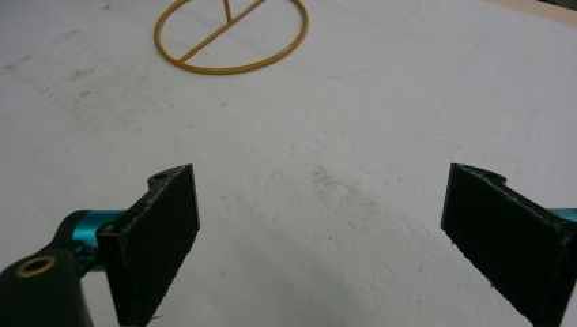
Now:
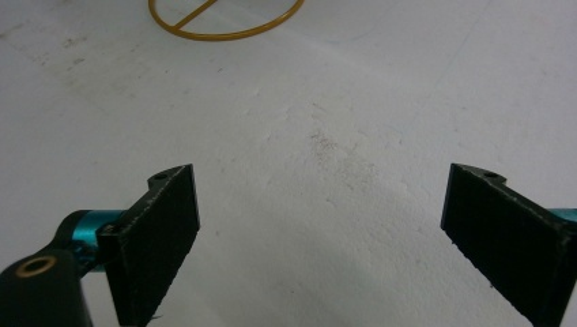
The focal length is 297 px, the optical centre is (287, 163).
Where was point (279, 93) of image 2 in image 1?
[282, 129]
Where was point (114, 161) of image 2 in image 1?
[121, 197]
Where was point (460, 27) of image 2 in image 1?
[454, 64]
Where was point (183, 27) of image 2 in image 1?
[187, 61]
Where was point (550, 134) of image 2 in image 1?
[542, 172]
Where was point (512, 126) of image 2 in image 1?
[506, 163]
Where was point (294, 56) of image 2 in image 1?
[296, 91]
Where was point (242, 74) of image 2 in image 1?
[246, 109]
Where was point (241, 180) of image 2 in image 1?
[246, 218]
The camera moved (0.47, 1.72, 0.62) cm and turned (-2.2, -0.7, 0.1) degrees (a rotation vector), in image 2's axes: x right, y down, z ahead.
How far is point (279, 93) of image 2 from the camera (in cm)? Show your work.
Same point in image 1: (282, 129)
Lens distortion: small
Without the rotation = (282, 129) rotated by (2.2, 0.7, -0.1) degrees = (286, 117)
Parallax in y = 117 − 93 = 24 px
Pixels from centre = 117 − 163 = -46 px
Depth = (focal length × move down − pixels from centre × move ahead) / parallax = (297 × 1.72 − (-46) × 0.62) / 24 = (510.84 − (-28.52)) / 24 = 539.36 / 24 = 22.5 cm
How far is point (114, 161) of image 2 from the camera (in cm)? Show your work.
Same point in image 1: (121, 197)
Lens distortion: small
Without the rotation = (121, 197) rotated by (2.2, 0.7, -0.1) degrees = (126, 186)
Parallax in y = 186 − 161 = 25 px
Pixels from centre = 186 − 163 = 23 px
Depth = (focal length × move down − pixels from centre × move ahead) / parallax = (297 × 1.72 − 23 × 0.62) / 25 = (510.84 − 14.26) / 25 = 496.58 / 25 = 19.9 cm
